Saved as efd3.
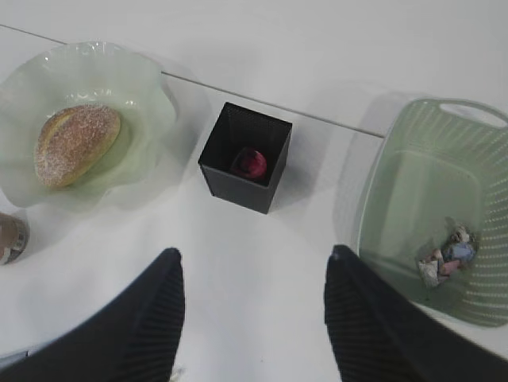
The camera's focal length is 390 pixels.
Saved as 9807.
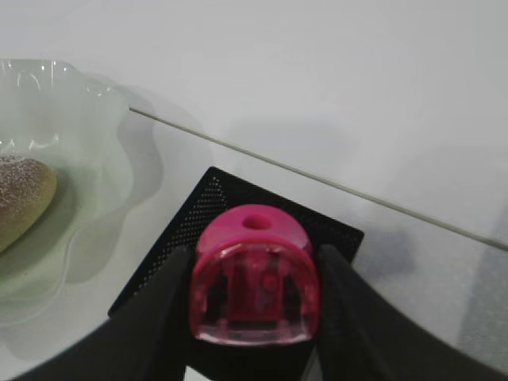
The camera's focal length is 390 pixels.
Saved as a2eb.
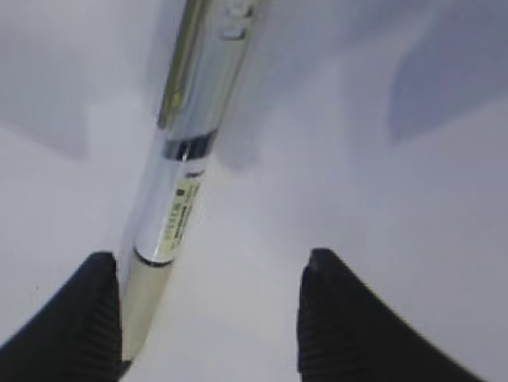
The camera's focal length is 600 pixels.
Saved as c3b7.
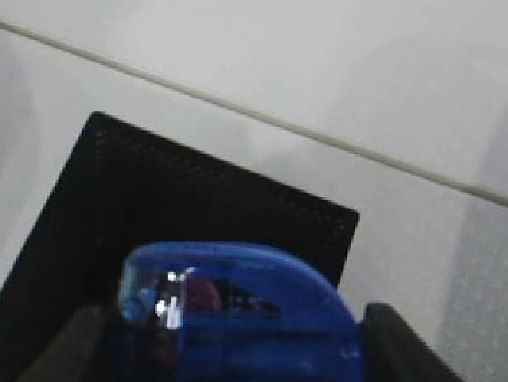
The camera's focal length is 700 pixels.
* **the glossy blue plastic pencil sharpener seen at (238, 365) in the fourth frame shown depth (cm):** 11
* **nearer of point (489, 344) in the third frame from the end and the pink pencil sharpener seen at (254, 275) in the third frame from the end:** pink pencil sharpener seen at (254, 275) in the third frame from the end
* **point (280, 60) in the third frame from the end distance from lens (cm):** 35
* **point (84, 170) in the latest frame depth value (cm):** 17
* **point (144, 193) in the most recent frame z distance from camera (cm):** 18
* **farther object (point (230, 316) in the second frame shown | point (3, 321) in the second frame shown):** point (3, 321) in the second frame shown
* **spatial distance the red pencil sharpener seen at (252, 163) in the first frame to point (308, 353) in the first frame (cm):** 21
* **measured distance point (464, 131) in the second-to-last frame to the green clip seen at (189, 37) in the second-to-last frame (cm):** 7
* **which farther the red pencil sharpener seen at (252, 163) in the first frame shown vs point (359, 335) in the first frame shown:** red pencil sharpener seen at (252, 163) in the first frame shown
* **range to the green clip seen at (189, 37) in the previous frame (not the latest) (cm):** 13
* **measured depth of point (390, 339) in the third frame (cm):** 9
